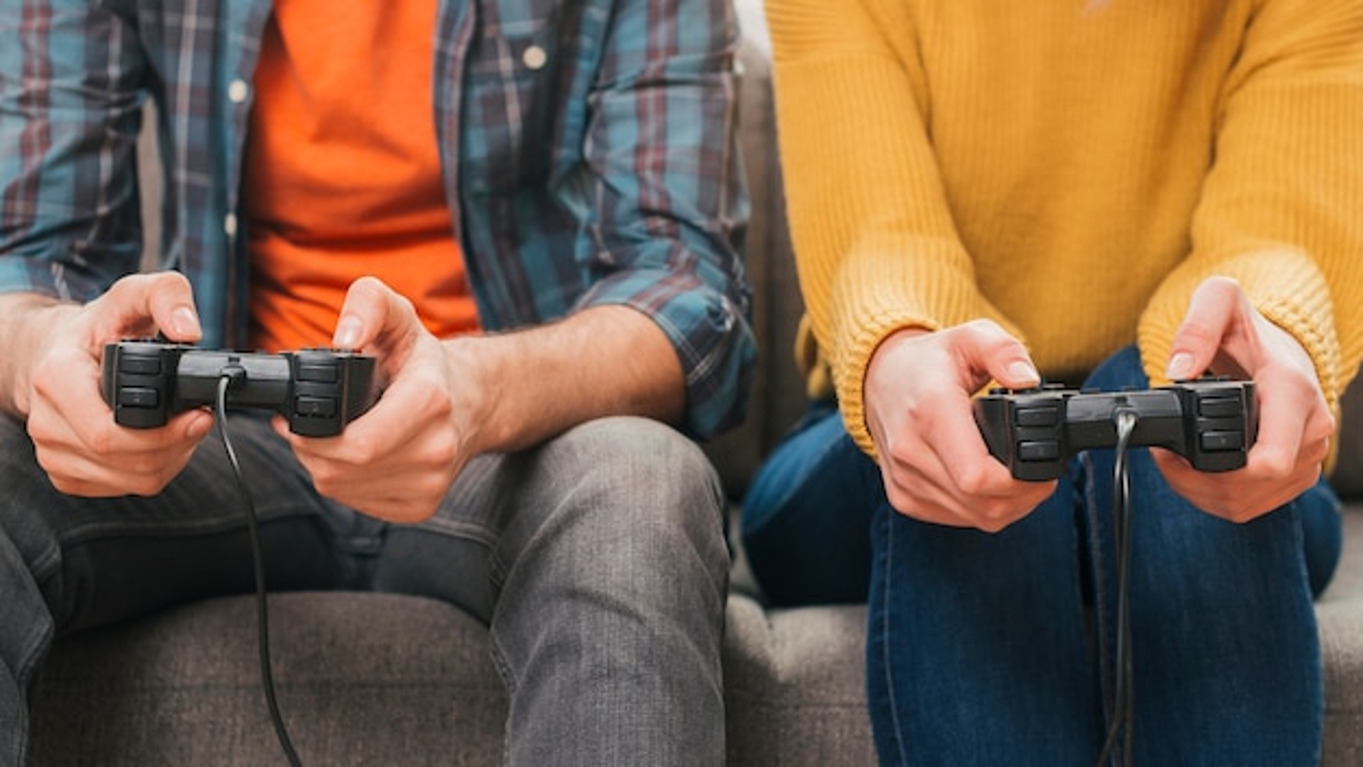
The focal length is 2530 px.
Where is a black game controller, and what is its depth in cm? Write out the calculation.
Position in the image: (1094, 423)
Edge pixels: (980, 430), (1257, 419)
Size in pixels = sqrt((1257 - 980)^2 + (430 - 419)^2) = 277 px
Physical size ≈ 15.1 cm
Depth = focal length * physical size / size in pixels = 2530 * 15.1 / 277 = 137.9 cm
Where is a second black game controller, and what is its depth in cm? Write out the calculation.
Position in the image: (249, 384)
Edge pixels: (101, 378), (373, 388)
Size in pixels = sqrt((373 - 101)^2 + (388 - 378)^2) = 272 px
Physical size ≈ 15.3 cm
Depth = focal length * physical size / size in pixels = 2530 * 15.3 / 272 = 142.3 cm
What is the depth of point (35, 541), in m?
1.556
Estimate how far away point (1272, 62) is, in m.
1.733
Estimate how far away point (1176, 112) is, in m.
1.788
